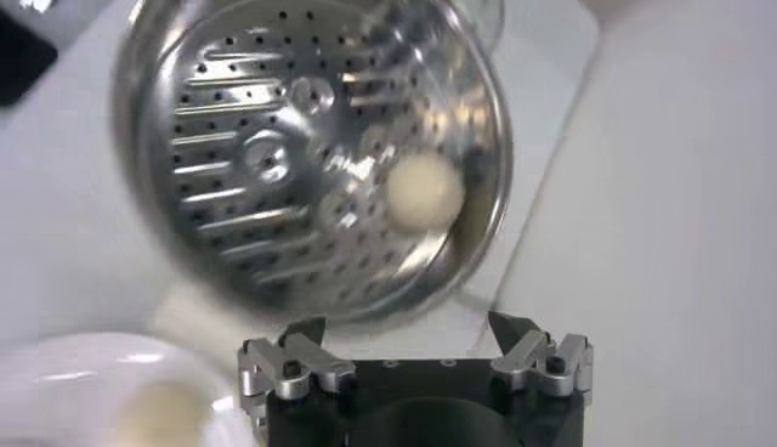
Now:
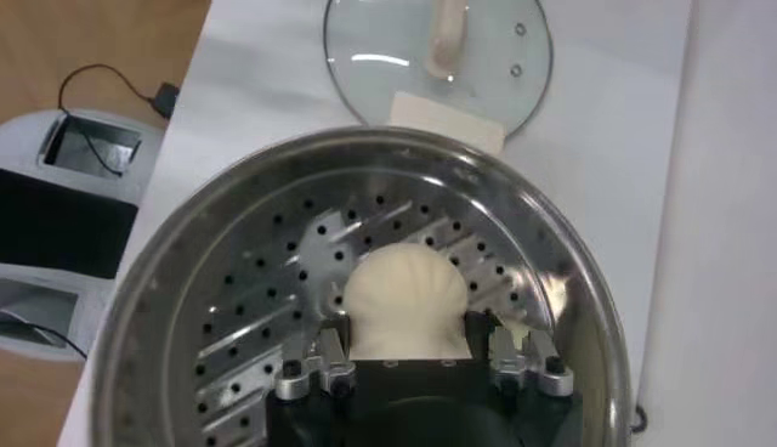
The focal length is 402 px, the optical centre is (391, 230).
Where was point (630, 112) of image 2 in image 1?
[541, 97]
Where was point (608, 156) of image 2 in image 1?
[519, 120]
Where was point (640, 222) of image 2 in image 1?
[527, 176]
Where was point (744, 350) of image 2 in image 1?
[569, 287]
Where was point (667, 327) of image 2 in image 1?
[525, 256]
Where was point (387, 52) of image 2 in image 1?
out of view
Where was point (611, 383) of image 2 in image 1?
[499, 191]
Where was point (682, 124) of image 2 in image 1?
[572, 120]
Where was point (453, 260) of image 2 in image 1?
[406, 106]
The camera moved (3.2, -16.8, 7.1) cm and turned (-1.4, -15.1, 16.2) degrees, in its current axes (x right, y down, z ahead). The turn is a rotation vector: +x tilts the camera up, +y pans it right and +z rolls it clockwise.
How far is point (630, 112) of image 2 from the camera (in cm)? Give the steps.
Same point in image 1: (541, 97)
Lens distortion: small
Without the rotation = (541, 97) rotated by (1.4, 15.1, -16.2) degrees = (625, 9)
Disparity in y = 9 - 112 = -103 px
Pixels from centre = 9 - 230 = -221 px
Depth = (focal length · move down - pixels from centre · move ahead) / disparity = (402 · (-16.8) - (-221) · 7.1) / (-103) = (-6753.6 - (-1569.1)) / (-103) = -5184.5 / (-103) = 50.3 cm
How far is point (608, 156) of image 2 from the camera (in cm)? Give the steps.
Same point in image 1: (519, 120)
Lens distortion: small
Without the rotation = (519, 120) rotated by (1.4, 15.1, -16.2) degrees = (605, 44)
Disparity in y = 44 - 156 = -112 px
Pixels from centre = 44 - 230 = -186 px
Depth = (focal length · move down - pixels from centre · move ahead) / disparity = (402 · (-16.8) - (-186) · 7.1) / (-112) = (-6753.6 - (-1320.6)) / (-112) = -5433 / (-112) = 48.5 cm
